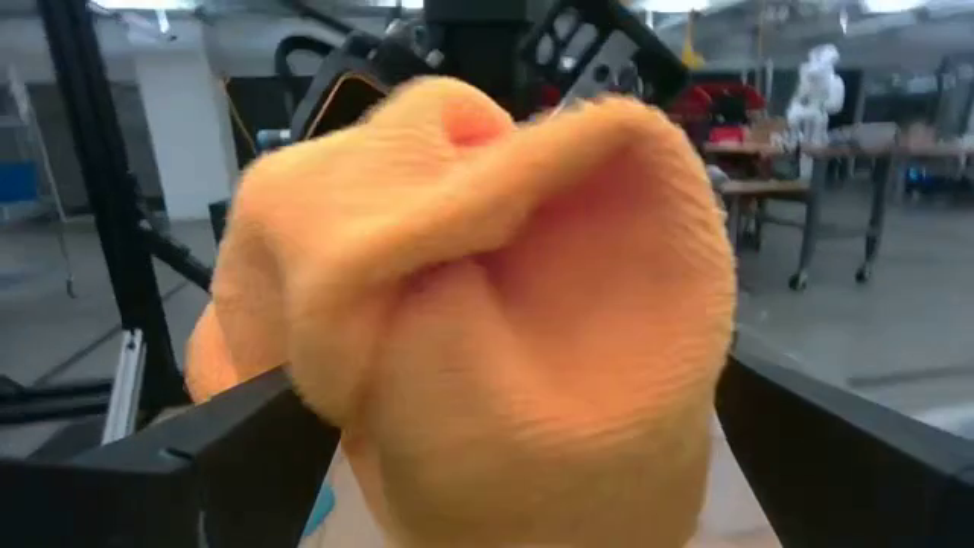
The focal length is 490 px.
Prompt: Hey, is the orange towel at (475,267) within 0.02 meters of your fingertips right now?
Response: No

